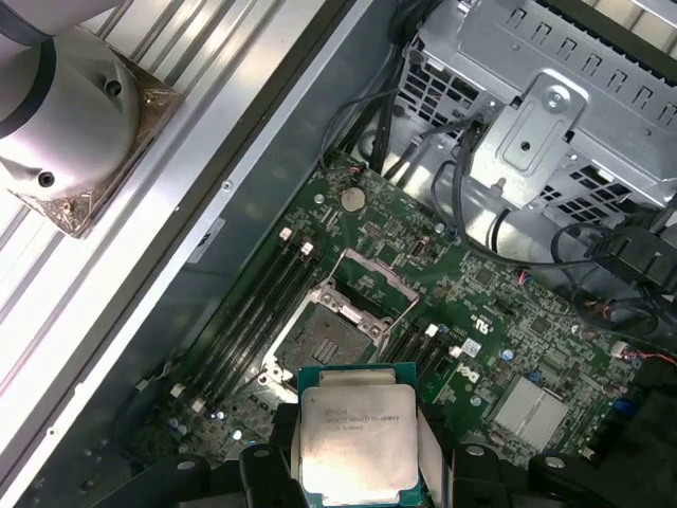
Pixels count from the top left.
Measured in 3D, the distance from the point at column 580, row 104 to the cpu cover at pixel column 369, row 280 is 18.9 centimeters.
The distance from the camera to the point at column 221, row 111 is 37.5 centimeters.
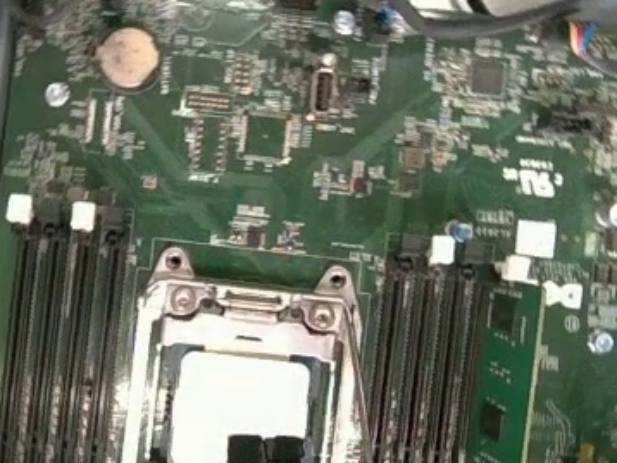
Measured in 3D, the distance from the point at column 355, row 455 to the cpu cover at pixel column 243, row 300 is 6.6 centimeters.
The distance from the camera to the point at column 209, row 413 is 22.5 centimeters.
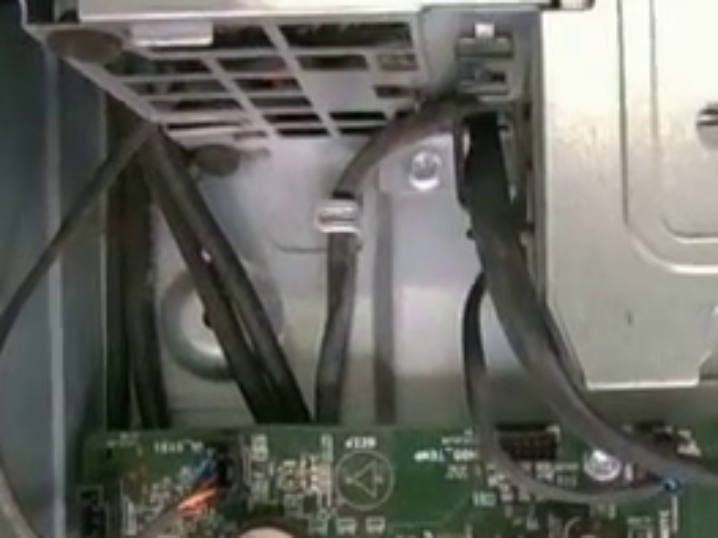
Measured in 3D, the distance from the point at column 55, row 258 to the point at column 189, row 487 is 5.0 centimeters.
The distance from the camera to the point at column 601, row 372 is 14.5 centimeters.
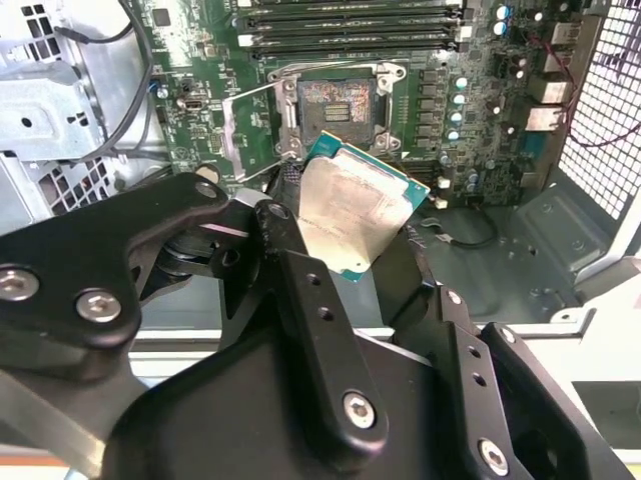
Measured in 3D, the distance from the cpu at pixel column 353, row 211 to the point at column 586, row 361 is 21.0 centimeters.
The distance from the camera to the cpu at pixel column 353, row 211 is 14.4 centimeters.
